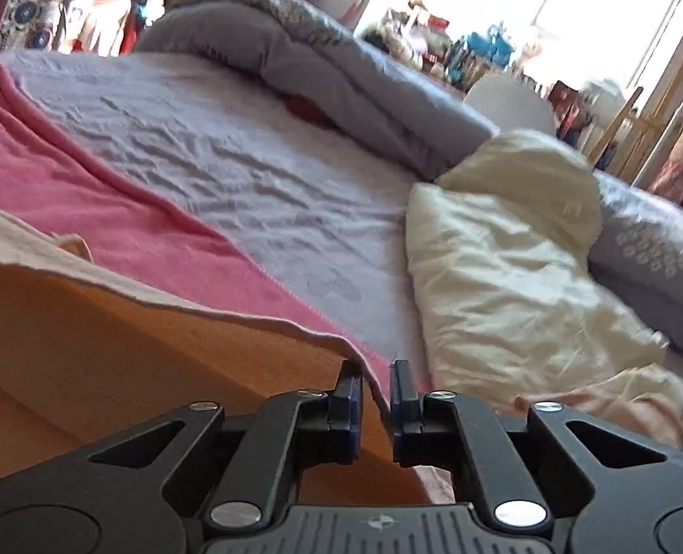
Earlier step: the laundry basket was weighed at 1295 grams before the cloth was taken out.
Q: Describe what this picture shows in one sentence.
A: A black two-fingered gripper is at the edge of a peach-orange cloth on a bed, with a pink cloth, a pale yellow pillow-like bundle and rolled-up grey bedding beyond it, and a bright window behind.
Q: Depth of the spot at (x=402, y=271) from the viewer? Round it. Don't use digits.
A: Fifty-three centimetres
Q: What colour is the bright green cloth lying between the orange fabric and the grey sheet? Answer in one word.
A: Pink
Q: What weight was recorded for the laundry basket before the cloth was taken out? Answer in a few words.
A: 1295 grams
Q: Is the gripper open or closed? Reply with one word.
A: Open
